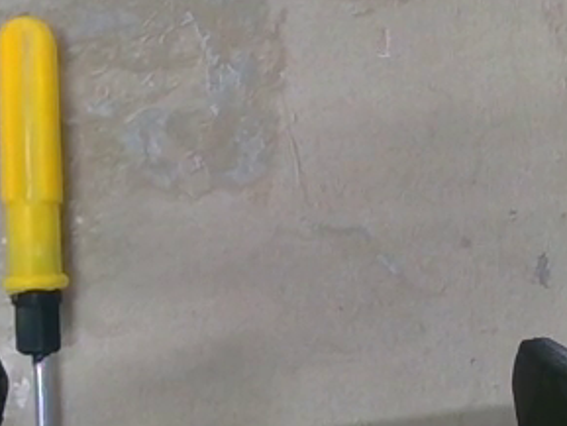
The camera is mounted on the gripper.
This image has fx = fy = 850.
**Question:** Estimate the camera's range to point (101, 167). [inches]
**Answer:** 10.4 inches

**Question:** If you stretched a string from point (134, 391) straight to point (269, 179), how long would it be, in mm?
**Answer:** 78 millimetres

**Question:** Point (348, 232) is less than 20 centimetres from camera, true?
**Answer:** No

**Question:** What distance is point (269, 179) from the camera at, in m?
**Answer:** 0.271 metres

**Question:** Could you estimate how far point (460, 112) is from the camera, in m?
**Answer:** 0.282 metres

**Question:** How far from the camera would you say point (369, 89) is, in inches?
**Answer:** 11.0 inches

